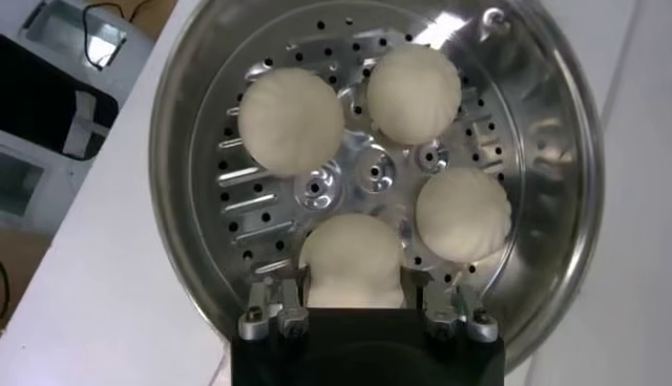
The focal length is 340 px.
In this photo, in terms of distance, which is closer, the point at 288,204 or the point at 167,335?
the point at 288,204

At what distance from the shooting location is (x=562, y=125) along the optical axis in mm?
255

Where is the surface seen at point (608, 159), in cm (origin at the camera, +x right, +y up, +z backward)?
(38.5, 4.9, -48.8)

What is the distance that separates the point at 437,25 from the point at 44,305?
46.7cm

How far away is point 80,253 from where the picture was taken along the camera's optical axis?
0.360 metres

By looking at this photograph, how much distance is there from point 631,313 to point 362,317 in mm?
519

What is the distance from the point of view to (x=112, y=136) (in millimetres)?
375

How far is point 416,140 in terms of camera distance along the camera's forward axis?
0.268 m

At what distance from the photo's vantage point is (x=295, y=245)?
0.854ft

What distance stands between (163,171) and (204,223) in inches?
2.59

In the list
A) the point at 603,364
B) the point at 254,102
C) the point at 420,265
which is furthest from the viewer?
the point at 603,364

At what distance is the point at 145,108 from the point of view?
38.4 centimetres

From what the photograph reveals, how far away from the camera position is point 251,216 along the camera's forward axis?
25.5 centimetres

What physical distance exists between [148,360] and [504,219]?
1.250 feet

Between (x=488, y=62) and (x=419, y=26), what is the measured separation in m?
0.066

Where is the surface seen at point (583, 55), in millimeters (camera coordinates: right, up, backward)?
(369, 212, -517)

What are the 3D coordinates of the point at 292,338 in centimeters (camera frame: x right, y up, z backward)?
(-2.0, -6.0, -14.2)

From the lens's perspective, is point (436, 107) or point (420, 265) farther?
point (420, 265)

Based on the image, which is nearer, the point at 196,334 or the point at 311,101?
the point at 311,101

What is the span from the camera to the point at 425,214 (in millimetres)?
263

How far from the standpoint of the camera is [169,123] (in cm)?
19.0

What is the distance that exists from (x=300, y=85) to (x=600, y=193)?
8.63 inches

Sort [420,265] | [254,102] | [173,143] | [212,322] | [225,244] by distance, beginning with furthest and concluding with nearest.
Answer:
[420,265]
[225,244]
[254,102]
[173,143]
[212,322]
